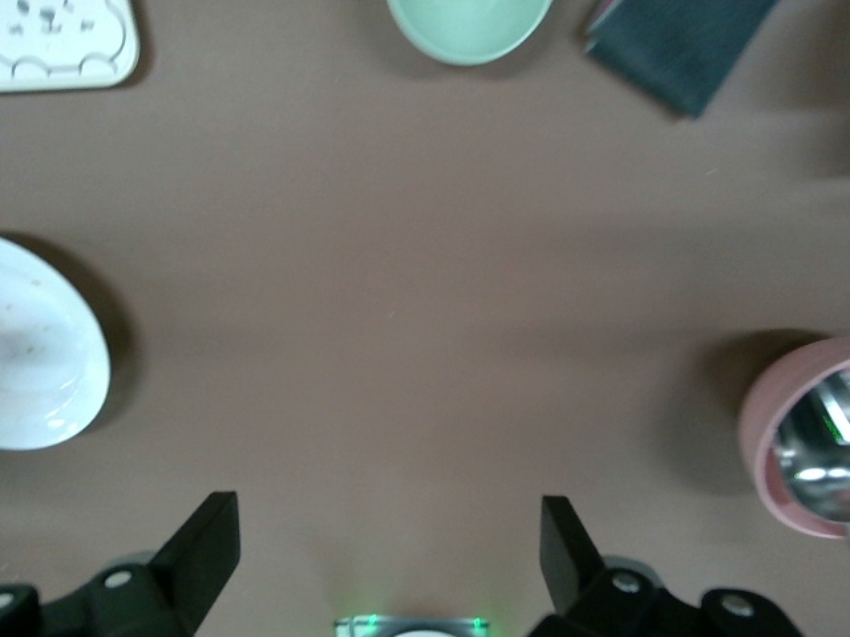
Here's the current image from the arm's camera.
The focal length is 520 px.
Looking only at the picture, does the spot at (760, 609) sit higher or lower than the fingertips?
In the picture, the spot at (760, 609) appears lower than the fingertips.
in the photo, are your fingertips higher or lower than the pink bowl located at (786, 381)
The fingertips are lower in the photo.
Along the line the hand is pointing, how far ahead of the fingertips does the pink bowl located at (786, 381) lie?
0.285m.
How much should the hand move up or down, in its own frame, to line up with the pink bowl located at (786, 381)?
Go 0.028m down.
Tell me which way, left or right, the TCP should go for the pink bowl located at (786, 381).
I'm going with right.
